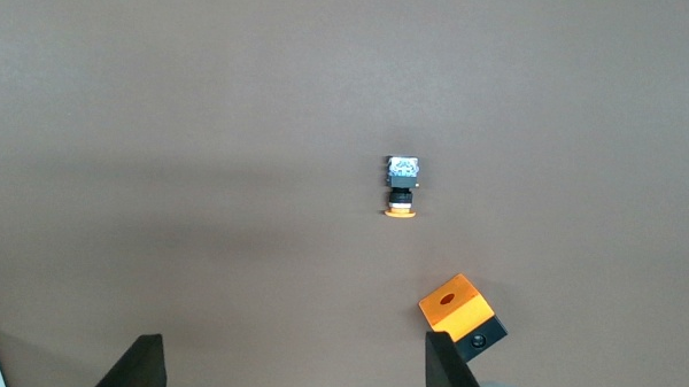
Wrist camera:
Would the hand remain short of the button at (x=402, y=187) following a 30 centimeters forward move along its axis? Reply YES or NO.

YES

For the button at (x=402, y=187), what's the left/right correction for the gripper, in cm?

11.2 to the right

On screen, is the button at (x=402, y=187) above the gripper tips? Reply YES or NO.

YES

